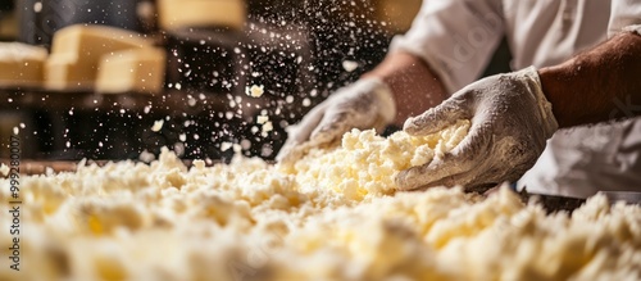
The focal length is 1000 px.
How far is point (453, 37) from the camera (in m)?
1.39
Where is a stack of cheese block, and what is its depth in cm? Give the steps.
Pixel: (104, 60)
Edge pixels: (49, 57), (164, 66)
Size in pixels = √((164 − 49)² + (66 − 57)²) = 115 px
True size ≈ 24.5 cm
Depth = focal length × true size / size in pixels = 1000 × 24.5 / 115 = 213.0 cm
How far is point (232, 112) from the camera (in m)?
1.30
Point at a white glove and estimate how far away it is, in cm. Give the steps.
Pixel: (489, 132)
Edge pixels: (399, 187), (544, 96)
Size in pixels = √((544 − 399)² + (187 − 96)²) = 171 px
True size ≈ 18.2 cm
Depth = focal length × true size / size in pixels = 1000 × 18.2 / 171 = 106.4 cm
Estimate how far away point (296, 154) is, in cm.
120.4
